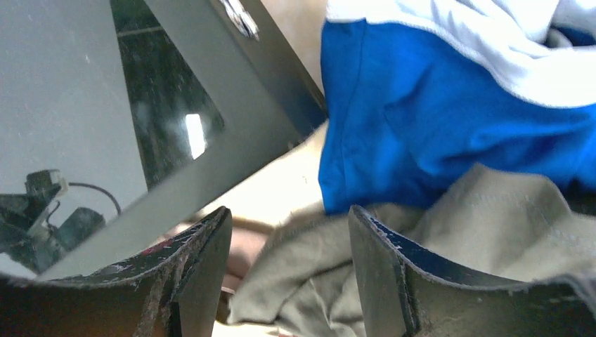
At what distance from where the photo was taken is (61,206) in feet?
0.433

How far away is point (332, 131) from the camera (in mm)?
173

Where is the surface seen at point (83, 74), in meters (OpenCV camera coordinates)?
(-0.080, -0.036, 0.113)

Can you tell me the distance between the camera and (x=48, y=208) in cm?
13.4

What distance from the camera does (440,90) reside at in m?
0.134

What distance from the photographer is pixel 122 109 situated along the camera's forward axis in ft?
0.368

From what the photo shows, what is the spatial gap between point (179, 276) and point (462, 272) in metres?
0.073

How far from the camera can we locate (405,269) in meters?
0.076

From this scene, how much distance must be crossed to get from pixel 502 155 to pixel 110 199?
160 mm

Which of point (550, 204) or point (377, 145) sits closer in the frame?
point (550, 204)

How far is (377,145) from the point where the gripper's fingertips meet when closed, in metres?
0.065

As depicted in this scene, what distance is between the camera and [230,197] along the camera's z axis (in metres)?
0.221

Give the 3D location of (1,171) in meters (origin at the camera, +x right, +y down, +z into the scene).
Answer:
(-0.134, 0.001, 0.135)

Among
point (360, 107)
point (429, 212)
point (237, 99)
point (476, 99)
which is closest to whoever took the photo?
point (237, 99)

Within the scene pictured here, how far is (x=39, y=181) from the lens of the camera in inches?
5.18

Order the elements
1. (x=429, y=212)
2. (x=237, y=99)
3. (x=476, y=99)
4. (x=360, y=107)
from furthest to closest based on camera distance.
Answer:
(x=360, y=107)
(x=429, y=212)
(x=476, y=99)
(x=237, y=99)

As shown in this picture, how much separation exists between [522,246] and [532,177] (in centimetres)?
3.3

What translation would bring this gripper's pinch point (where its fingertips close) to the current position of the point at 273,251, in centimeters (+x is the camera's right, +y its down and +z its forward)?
(-1.1, 3.0, 3.8)

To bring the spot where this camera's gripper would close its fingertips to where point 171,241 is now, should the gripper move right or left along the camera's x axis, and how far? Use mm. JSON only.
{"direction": "left", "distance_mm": 36}

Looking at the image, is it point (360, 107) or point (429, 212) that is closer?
point (429, 212)

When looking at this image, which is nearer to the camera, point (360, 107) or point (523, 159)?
point (523, 159)

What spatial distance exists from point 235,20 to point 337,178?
0.112 metres

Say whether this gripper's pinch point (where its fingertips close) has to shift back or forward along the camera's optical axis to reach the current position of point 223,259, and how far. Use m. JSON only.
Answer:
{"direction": "back", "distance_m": 0.019}

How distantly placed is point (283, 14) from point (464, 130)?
121mm

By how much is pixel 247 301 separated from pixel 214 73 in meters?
0.142

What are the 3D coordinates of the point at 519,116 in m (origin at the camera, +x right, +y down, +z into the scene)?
(0.081, -0.020, 0.110)

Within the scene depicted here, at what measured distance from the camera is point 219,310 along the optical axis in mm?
192
